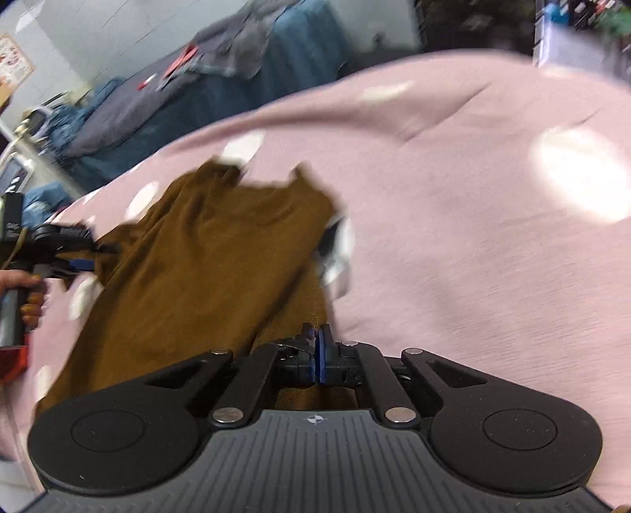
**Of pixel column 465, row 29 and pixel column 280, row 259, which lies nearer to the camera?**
pixel column 280, row 259

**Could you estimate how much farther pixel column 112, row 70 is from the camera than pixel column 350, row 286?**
around 120.2 centimetres

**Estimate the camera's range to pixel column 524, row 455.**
around 3.5 centimetres

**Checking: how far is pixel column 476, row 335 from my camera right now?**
around 12.3 centimetres

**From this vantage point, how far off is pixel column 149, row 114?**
around 78.9 centimetres

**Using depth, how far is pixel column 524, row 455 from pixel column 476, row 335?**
around 9.5 centimetres

